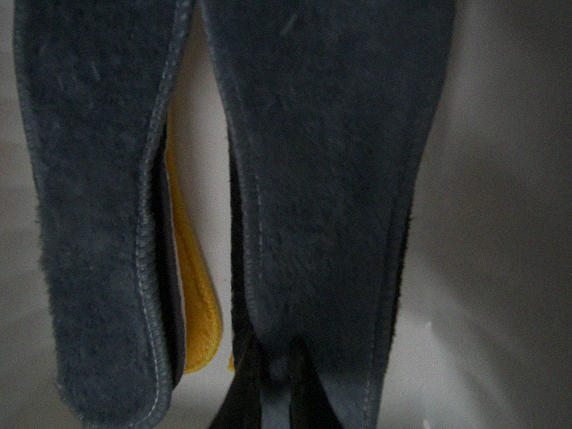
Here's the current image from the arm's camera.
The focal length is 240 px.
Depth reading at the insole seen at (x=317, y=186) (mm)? 75 mm
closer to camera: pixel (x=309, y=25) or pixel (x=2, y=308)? pixel (x=309, y=25)
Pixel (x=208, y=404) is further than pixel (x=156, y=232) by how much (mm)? 48 mm
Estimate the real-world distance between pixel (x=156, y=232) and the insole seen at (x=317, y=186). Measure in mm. 67 mm
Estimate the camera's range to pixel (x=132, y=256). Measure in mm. 94 mm
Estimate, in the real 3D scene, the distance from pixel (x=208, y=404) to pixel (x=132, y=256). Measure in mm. 103 mm
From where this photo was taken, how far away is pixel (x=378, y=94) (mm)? 74 mm
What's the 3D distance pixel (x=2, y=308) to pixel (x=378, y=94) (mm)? 193 mm
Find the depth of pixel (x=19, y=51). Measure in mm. 87 mm
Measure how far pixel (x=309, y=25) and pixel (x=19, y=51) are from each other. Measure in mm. 110 mm
